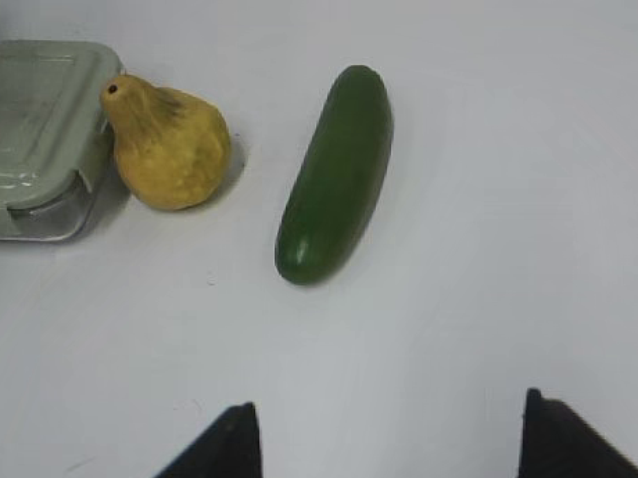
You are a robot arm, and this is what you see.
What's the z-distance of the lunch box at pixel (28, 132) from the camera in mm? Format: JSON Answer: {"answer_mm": 393}
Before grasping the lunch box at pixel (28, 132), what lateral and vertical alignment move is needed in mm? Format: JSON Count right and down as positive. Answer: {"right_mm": -202, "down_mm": -2}
